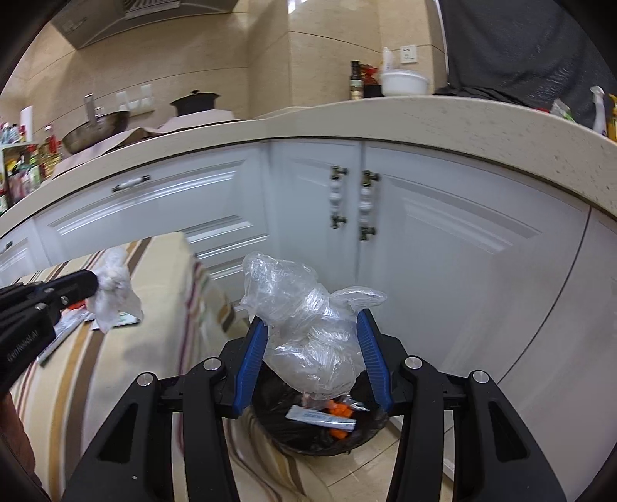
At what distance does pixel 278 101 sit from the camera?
0.74 meters

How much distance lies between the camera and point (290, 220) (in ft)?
2.25

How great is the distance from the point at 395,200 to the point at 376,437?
2.172ft

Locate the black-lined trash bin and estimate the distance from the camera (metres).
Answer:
[320,429], 0.373 metres

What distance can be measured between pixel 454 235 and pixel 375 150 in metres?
0.17

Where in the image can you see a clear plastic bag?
(309, 324)

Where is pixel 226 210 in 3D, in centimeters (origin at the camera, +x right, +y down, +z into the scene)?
(-25.9, -15.0, 67.5)

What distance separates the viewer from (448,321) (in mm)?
299

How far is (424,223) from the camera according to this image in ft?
0.98

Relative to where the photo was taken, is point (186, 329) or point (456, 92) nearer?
point (186, 329)

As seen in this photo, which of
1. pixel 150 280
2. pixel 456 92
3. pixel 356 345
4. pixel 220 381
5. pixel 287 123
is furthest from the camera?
pixel 456 92

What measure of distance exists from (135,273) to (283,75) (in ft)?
2.59

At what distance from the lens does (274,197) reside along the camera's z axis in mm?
736

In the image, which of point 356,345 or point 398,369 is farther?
point 356,345

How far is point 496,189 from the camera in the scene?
19.0 centimetres

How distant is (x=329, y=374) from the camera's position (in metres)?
0.11

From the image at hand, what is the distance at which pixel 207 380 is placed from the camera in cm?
6.5

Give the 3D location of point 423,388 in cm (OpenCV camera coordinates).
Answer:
(3.5, 4.0, 6.1)

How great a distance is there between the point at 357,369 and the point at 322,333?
0.099 ft
